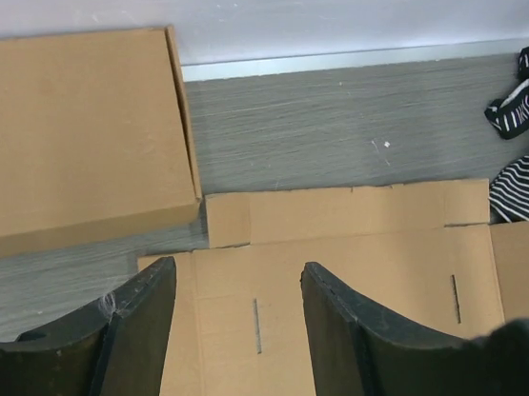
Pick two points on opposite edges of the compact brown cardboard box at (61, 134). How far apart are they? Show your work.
Real size ≈ 19.8 cm
Edges: (54, 36), (69, 244)
Size in pixels = √((69 - 54)² + (244 - 36)²) = 209 px
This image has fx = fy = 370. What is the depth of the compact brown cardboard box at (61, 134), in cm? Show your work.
Depth = focal length × real size / size in pixels = 370 × 19.8 / 209 = 35.1 cm
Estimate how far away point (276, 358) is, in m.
0.409
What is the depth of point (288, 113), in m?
0.451
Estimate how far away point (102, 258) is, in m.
0.390
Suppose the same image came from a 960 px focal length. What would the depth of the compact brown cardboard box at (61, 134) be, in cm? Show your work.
Depth = focal length × real size / size in pixels = 960 × 19.8 / 209 = 90.9 cm
